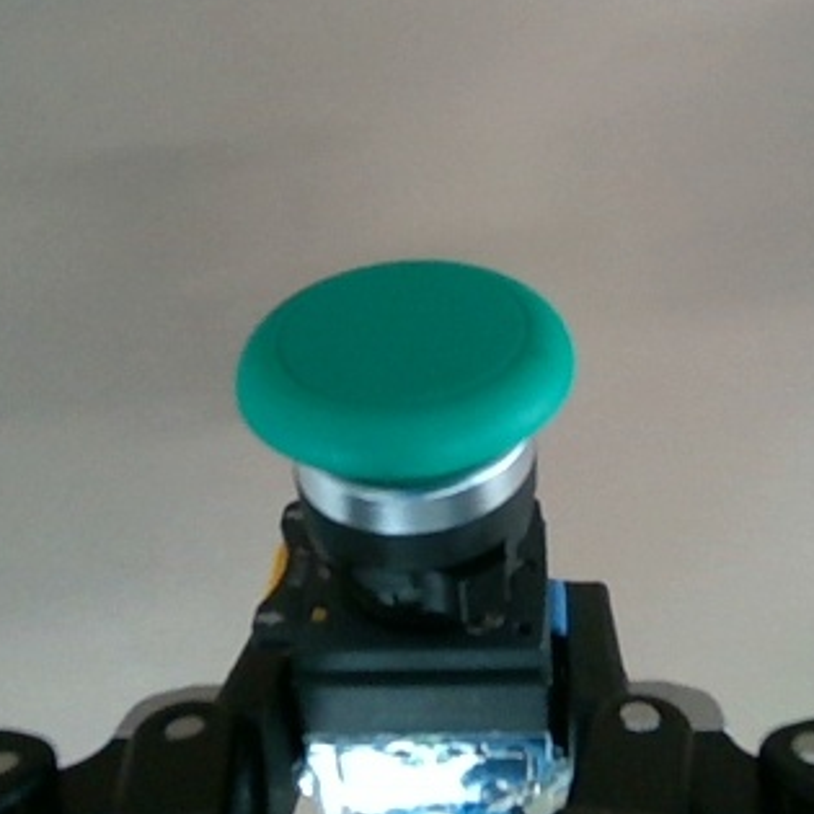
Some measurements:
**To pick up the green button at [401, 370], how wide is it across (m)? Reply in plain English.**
The width of the green button at [401, 370] is 0.04 m.

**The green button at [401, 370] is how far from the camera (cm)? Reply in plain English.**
The estimated depth of the green button at [401, 370] from the camera is 11 cm.

